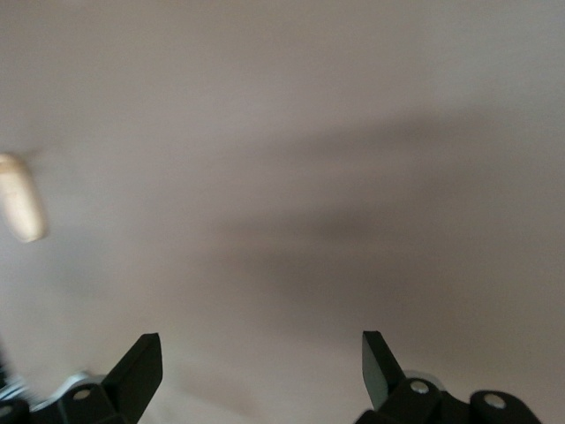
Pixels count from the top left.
Input: I want to know how far the point at (411, 310) is from the point at (146, 279). Measure in m.
Output: about 0.50 metres
Input: Figure out whether the point at (411, 310) or the point at (162, 189) is nearer the camera.
Output: the point at (411, 310)
Input: From the camera's viewpoint, is the point at (445, 57) closer in than the point at (98, 17)? Answer yes or no.
Output: yes
Input: How far does the point at (160, 16) sit from the point at (445, 57) in m?
Output: about 0.35 metres
Input: How far is the point at (30, 376) from me, looking through this camera in m?
Output: about 1.27 metres
